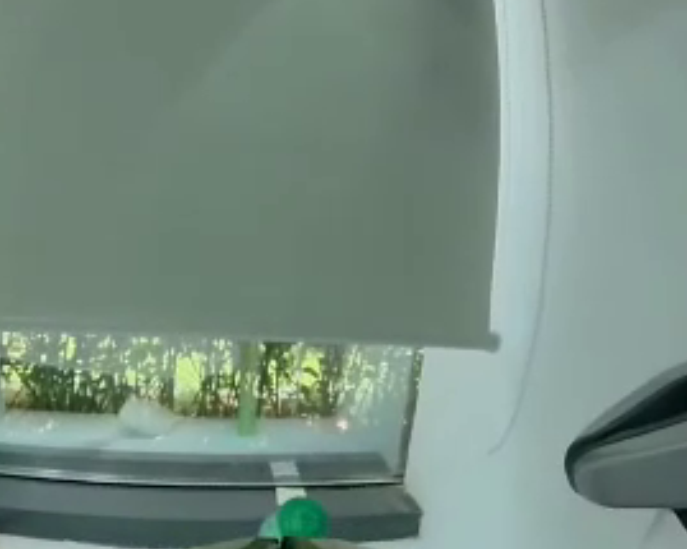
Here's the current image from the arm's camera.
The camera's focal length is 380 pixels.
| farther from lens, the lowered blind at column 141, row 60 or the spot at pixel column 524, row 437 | The spot at pixel column 524, row 437 |
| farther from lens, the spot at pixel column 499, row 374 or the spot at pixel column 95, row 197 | The spot at pixel column 499, row 374 |
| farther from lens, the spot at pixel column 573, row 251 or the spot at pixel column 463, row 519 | The spot at pixel column 463, row 519 |
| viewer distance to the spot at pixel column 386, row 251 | 0.348 m |
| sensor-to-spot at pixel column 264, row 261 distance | 0.320 m |
